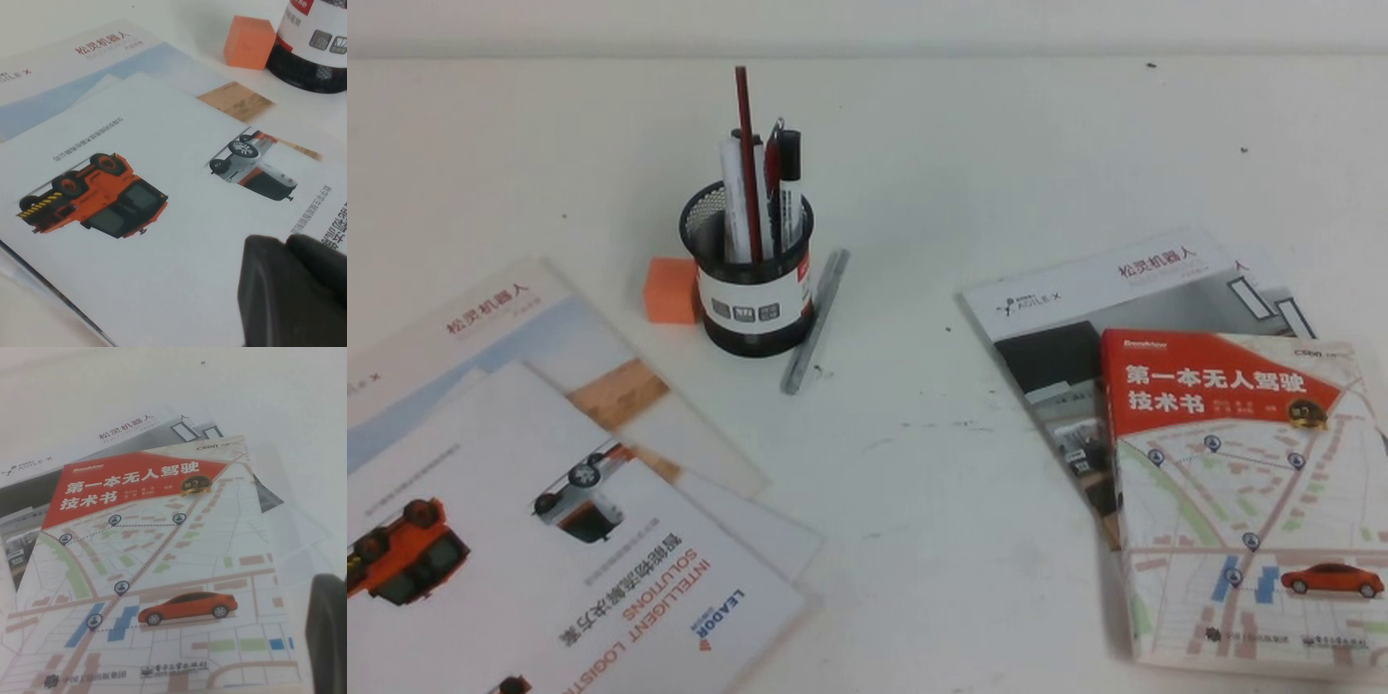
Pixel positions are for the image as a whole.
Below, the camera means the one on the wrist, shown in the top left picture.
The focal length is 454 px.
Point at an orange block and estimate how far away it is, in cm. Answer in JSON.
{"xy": [249, 42], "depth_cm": 42.8}
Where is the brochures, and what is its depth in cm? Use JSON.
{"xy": [119, 235], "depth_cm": 27.3}
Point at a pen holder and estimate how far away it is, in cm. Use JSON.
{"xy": [313, 40], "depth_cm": 39.4}
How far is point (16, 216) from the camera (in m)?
0.277
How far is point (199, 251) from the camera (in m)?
0.265
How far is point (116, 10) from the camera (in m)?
0.512
